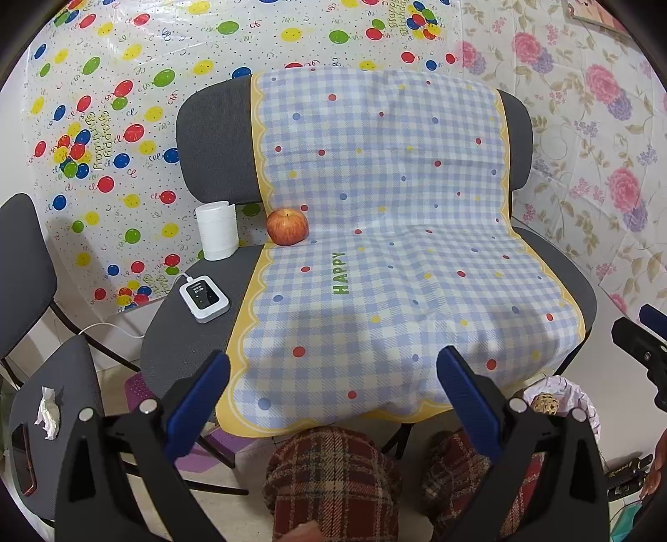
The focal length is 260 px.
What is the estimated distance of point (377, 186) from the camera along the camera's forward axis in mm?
489

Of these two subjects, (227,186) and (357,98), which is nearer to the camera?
(357,98)

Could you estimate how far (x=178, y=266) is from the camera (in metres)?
0.645

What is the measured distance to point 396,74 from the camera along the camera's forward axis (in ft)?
1.293

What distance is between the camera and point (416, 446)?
564 mm

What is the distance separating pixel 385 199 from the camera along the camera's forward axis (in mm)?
511

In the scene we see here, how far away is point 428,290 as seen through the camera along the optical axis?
361 mm

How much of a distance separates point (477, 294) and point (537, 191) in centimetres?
52.1

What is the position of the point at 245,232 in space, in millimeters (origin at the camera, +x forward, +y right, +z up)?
(672, -239, 135)

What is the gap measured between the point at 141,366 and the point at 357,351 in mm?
311

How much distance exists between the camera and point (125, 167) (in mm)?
422

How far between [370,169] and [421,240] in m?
0.169

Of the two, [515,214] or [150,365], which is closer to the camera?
[150,365]

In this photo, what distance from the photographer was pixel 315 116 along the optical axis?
409 mm

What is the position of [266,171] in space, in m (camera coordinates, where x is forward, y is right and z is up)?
(0.457, -0.129, 0.214)

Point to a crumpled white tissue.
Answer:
[46,412]

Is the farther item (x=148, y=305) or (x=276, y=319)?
(x=148, y=305)

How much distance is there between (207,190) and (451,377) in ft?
1.750
